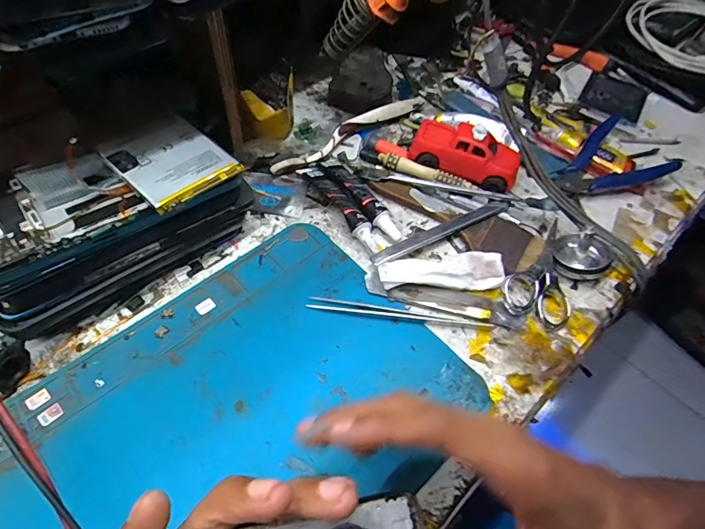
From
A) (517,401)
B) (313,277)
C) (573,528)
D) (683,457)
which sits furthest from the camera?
(683,457)

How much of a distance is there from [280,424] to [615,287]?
27.0 cm

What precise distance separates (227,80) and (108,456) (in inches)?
10.82

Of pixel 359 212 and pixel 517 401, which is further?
pixel 359 212

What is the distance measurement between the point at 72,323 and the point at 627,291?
412mm

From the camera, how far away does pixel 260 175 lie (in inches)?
14.58

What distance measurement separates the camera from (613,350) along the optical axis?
4.085 ft

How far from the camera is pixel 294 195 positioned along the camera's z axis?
36.4cm

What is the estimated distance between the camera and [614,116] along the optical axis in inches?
17.66

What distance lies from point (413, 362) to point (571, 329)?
0.400 feet

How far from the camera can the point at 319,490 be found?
142mm

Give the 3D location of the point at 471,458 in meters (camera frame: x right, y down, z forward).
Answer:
(0.045, 0.074, 0.164)

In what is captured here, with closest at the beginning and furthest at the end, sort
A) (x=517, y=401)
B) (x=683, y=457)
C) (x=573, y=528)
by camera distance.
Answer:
(x=573, y=528)
(x=517, y=401)
(x=683, y=457)

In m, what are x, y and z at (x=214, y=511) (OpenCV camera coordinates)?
(-0.044, 0.078, 0.131)

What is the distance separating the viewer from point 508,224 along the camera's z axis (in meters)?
0.355

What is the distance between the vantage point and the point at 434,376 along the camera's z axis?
0.284 m

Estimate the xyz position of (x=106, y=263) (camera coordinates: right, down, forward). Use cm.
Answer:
(-15.6, -0.1, 26.1)

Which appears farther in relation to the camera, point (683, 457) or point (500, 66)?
point (683, 457)

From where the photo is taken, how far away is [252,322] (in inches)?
11.60

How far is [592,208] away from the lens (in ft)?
1.253

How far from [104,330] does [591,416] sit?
1289 mm

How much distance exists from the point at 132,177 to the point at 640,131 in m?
0.477
